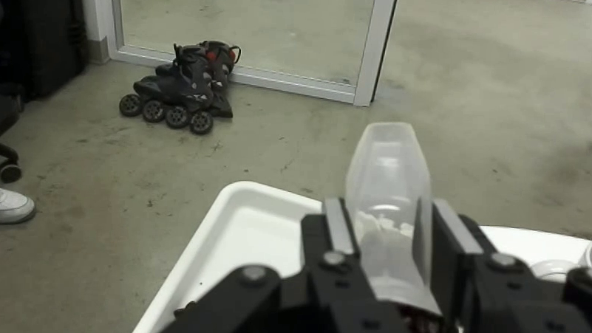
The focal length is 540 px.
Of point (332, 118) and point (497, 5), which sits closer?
point (332, 118)

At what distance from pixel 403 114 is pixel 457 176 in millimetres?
425

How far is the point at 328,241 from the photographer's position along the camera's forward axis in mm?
144

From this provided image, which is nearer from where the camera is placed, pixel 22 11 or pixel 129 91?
pixel 22 11

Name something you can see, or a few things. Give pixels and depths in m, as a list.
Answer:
- jug (389, 184): 0.168 m

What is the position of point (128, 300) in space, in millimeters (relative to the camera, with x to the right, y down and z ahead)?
(-443, 357, 1417)

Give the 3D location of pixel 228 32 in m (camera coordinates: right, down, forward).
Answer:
(-0.335, -0.659, 2.662)

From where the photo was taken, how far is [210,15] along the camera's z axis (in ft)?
9.086

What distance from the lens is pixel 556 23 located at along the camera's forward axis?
3.214 metres

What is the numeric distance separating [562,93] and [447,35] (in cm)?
69.0

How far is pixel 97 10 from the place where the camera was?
2.205 m

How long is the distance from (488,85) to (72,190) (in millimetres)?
1887

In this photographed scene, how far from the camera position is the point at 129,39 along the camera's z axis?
2.520 metres

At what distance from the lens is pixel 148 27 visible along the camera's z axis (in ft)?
8.568

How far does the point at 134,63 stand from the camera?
7.907 feet

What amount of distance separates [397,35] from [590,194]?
1344mm

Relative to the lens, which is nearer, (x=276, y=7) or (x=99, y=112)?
(x=99, y=112)

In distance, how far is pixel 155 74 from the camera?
235.8 cm
